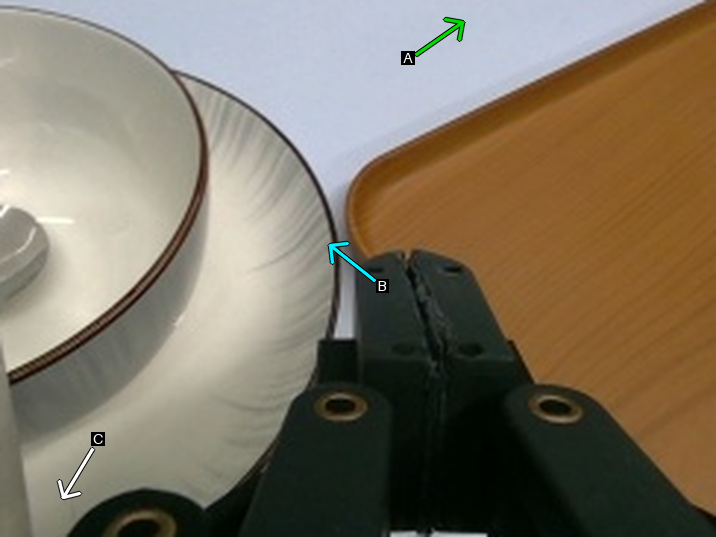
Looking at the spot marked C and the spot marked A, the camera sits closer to the spot marked C.
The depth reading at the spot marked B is 7.3 in.
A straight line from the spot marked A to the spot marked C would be 10.8 in long.
